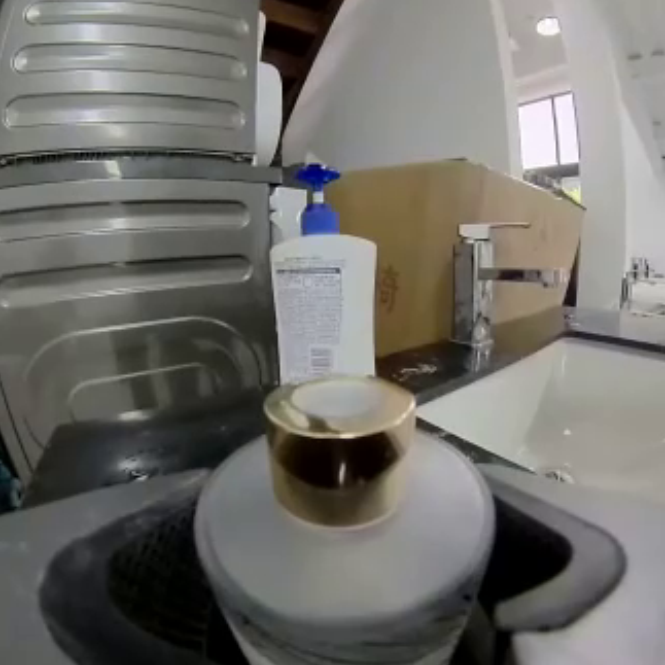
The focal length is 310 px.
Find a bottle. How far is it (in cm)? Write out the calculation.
Position in the image: (324, 272)
Edge pixels: (272, 273), (373, 273)
Span in the image = 373 − 272 = 101 px
Real span ≈ 8.2 cm
Depth = focal length × real span ÷ span in the image = 310 × 8.2 ÷ 101 = 25.2 cm
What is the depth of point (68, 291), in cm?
38.0
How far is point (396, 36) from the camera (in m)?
1.151
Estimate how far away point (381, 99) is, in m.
1.306
